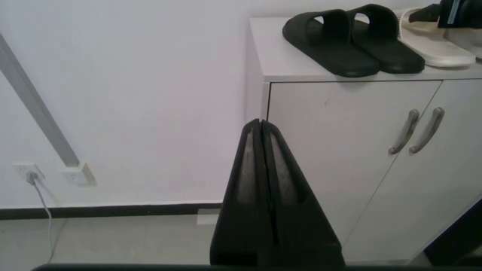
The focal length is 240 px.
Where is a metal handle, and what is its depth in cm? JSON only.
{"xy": [439, 112], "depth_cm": 35.3}
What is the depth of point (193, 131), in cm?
67.7
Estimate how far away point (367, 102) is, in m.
0.340
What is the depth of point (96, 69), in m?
0.554
